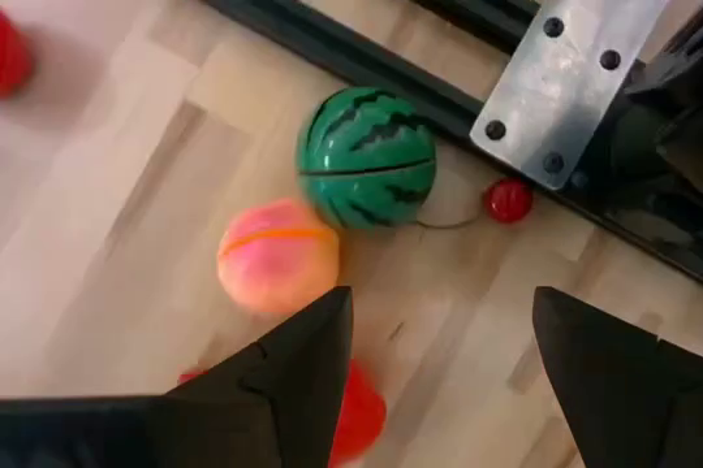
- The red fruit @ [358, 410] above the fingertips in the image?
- No.
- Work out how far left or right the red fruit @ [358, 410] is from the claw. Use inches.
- Just about 1.4 inches to the left.
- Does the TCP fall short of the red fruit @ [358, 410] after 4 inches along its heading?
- No
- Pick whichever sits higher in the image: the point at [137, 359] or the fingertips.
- In the image, the fingertips appear higher than the point at [137, 359].
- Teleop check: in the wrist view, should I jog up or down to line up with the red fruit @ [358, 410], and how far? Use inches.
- Jog 3.3 inches down.
